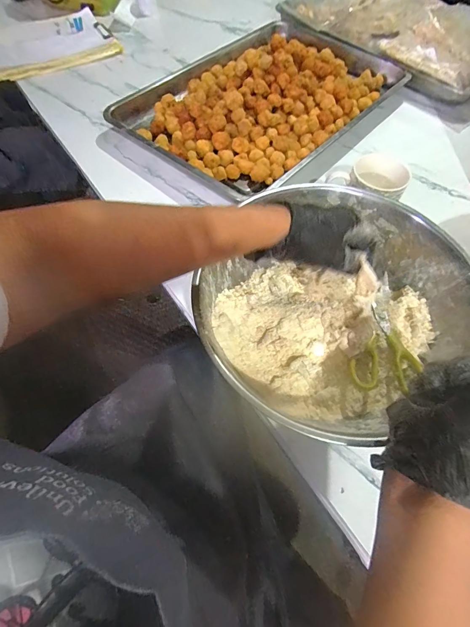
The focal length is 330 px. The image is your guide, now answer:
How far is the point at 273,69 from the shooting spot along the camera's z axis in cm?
66.4

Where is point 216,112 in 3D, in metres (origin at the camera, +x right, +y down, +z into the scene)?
(-0.035, -0.374, 0.610)

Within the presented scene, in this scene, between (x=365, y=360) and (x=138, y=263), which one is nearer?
(x=138, y=263)

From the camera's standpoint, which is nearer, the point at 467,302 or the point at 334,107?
the point at 467,302

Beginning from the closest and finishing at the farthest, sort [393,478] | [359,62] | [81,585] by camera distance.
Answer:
[81,585]
[393,478]
[359,62]

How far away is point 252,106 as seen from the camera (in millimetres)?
645

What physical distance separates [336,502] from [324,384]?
0.410 ft

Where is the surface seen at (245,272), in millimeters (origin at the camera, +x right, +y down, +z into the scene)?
(14, -57, 460)

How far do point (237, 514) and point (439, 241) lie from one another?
419 mm

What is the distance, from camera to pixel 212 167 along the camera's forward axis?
0.61m

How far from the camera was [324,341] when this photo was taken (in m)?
0.38

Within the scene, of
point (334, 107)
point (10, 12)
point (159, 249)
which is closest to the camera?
point (159, 249)

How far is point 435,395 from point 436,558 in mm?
99

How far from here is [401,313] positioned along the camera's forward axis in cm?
41.3

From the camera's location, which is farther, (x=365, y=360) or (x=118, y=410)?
(x=118, y=410)

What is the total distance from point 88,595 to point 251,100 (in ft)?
2.44

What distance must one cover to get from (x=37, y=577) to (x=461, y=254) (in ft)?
1.53

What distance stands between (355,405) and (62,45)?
1.16 m

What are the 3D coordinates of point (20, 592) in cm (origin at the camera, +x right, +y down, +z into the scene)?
(-10.7, 13.9, 16.4)

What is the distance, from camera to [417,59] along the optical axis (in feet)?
2.44

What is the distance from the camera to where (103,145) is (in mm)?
658

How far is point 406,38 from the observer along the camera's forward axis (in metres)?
0.77

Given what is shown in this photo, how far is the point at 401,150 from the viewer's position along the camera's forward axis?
0.66 metres
